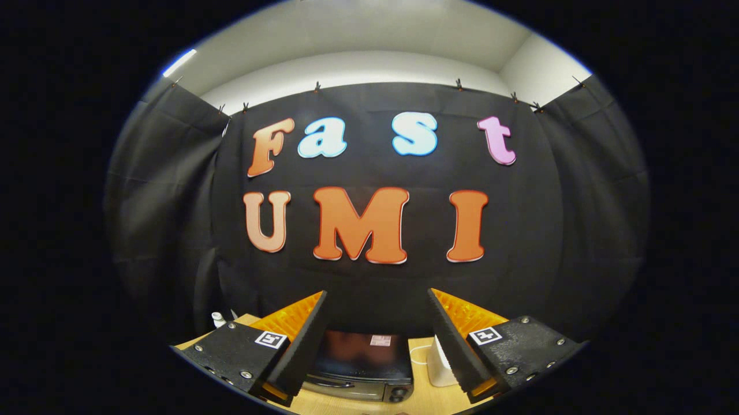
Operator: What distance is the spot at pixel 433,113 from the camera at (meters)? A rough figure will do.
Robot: 0.81 m.
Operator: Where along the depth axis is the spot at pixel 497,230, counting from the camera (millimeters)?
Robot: 718 mm.
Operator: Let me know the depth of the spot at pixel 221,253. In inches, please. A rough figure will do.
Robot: 34 in.
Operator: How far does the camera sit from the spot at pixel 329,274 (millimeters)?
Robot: 792 mm.
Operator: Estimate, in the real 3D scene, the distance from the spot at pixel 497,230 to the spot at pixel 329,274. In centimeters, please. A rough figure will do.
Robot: 79 cm.
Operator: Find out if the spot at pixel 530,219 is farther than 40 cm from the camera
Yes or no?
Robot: Yes.
